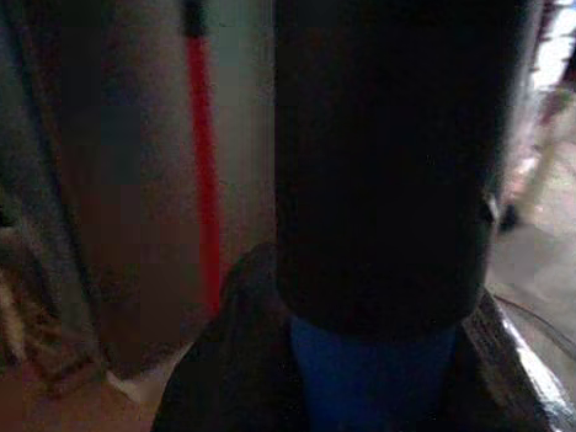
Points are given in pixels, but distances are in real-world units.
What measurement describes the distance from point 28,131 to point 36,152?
0.102ft

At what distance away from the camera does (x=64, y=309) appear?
951 millimetres

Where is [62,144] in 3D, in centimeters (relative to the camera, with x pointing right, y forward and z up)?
(-30.0, 66.6, 9.4)

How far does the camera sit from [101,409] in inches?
38.21

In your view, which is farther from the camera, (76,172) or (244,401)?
(76,172)

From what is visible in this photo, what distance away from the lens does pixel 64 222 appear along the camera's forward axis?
2.432 ft

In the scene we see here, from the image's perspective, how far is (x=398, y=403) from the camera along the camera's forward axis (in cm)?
6.0

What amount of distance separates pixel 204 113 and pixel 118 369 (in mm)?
603

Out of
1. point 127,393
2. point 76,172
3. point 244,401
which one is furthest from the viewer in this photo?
point 127,393

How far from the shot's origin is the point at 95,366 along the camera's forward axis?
3.352 ft

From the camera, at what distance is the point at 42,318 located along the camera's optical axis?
99.6 cm

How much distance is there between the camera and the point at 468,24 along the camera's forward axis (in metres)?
0.057

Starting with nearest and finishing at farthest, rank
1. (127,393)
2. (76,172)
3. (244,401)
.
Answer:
(244,401)
(76,172)
(127,393)

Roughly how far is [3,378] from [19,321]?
165mm

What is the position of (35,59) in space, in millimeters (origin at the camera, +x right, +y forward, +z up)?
(-301, 600, 185)

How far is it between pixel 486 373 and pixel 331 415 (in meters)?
0.020

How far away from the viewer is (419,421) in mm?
63

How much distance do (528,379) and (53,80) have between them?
677mm

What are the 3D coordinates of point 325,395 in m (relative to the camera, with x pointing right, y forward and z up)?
(0.005, 0.062, -0.023)

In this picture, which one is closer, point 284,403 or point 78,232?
point 284,403

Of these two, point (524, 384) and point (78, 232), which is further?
point (78, 232)

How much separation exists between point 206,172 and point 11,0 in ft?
0.958

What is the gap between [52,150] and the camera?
666 mm
